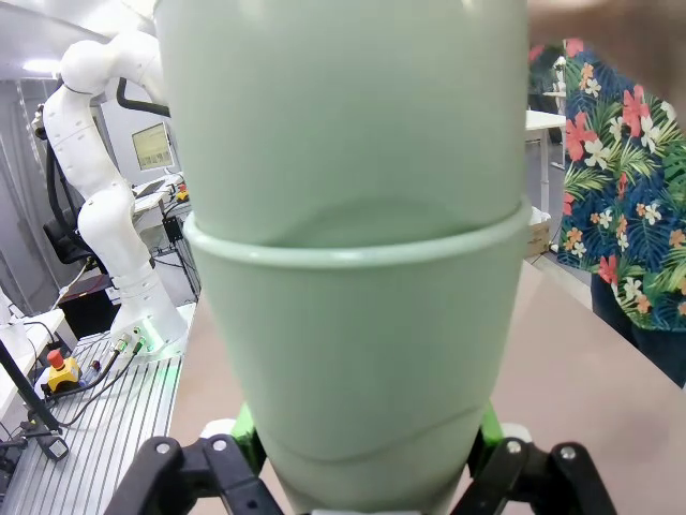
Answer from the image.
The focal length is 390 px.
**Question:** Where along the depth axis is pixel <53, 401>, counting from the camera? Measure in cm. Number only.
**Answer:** 73.3

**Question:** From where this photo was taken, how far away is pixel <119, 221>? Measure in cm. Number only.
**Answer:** 70.1

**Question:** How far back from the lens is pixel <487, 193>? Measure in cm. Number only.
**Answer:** 5.9

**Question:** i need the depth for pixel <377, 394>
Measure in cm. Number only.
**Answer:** 7.0

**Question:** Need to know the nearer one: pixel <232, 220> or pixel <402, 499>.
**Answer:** pixel <232, 220>

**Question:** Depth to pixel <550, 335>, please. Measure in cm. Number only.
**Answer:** 46.0

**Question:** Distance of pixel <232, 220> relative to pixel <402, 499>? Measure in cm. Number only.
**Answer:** 8.5

